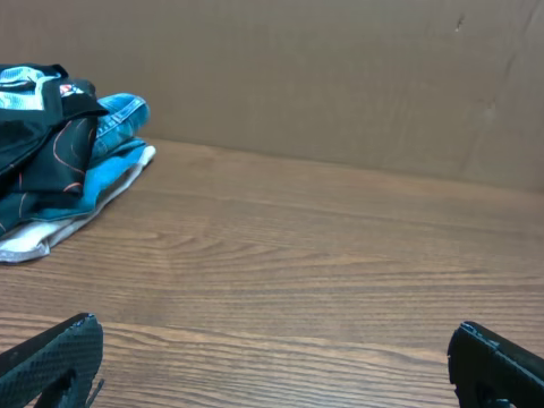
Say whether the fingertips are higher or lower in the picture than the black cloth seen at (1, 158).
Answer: lower
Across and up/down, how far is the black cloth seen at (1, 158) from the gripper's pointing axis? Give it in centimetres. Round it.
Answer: left: 24, down: 3
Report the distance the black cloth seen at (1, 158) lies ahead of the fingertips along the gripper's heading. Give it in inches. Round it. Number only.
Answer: 9
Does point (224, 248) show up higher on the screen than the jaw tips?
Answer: yes
